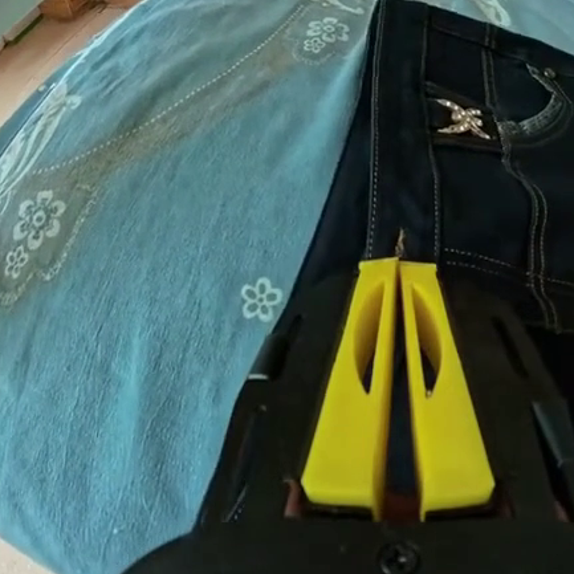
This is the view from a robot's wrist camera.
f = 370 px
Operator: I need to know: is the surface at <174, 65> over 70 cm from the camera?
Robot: No.
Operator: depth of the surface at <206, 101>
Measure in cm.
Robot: Approximately 32.5 cm.
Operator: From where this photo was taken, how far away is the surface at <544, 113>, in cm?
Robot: Approximately 30.9 cm.
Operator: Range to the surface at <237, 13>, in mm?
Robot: Approximately 371 mm.
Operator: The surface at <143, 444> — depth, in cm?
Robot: Approximately 23.2 cm.
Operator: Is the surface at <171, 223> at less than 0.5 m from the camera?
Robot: Yes.
